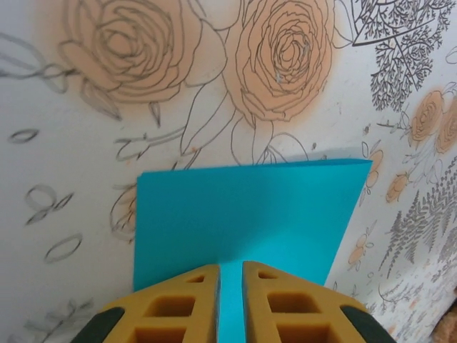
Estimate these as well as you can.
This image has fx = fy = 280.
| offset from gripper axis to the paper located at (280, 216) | Right: 1.8 cm, up: 1.3 cm. |
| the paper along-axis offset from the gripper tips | 1.6 cm. |
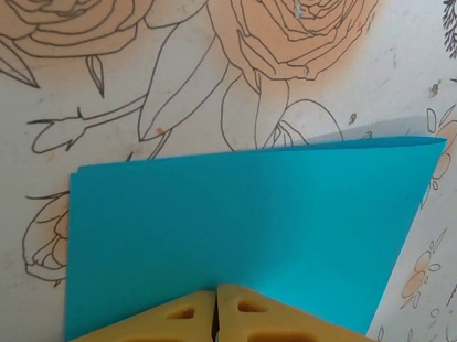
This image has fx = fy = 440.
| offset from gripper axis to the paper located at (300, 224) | Right: 1.9 cm, up: 1.5 cm. |
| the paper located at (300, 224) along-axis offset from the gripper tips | 1.0 cm. |
